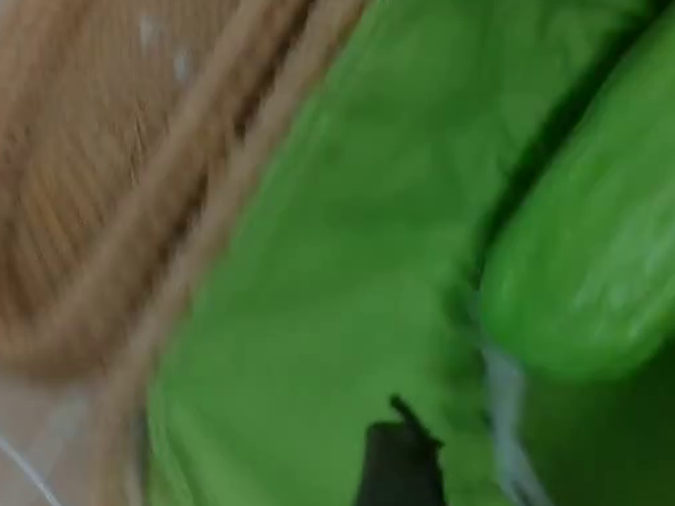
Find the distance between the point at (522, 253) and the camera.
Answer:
246 mm.
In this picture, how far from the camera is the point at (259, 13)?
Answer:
227 mm.
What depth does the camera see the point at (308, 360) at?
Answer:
245 mm.
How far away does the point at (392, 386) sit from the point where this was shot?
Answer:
256 mm.
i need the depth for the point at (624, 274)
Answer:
235 mm.
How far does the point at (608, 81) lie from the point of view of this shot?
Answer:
244 mm.
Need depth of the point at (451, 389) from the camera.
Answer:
264 mm.
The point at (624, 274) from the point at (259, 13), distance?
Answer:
87 mm.
